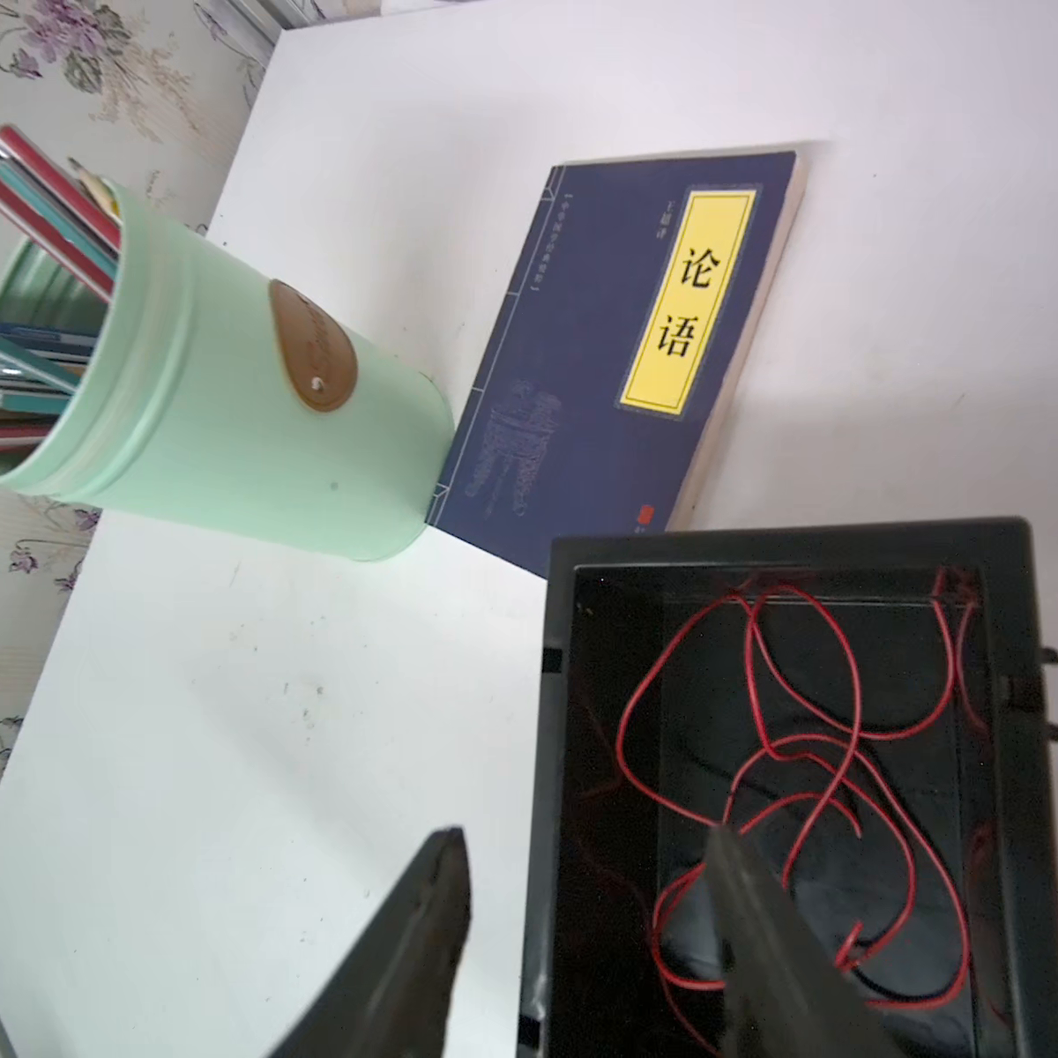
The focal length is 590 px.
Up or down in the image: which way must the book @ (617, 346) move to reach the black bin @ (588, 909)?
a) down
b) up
a
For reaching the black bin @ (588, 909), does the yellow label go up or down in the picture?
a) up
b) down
b
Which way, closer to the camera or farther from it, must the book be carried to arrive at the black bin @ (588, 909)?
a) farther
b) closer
b
